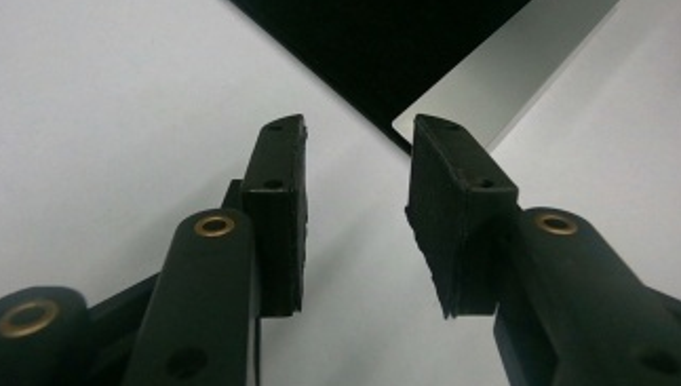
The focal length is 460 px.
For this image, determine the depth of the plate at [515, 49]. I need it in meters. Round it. Roughly 0.20 m.
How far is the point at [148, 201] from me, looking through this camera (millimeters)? Approximately 129 mm.
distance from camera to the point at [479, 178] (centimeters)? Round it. It's 8 cm away.
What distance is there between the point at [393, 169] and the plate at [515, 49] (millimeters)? About 91 mm apart.
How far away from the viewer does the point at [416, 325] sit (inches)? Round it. Looks like 5 in.
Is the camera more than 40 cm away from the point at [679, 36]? no
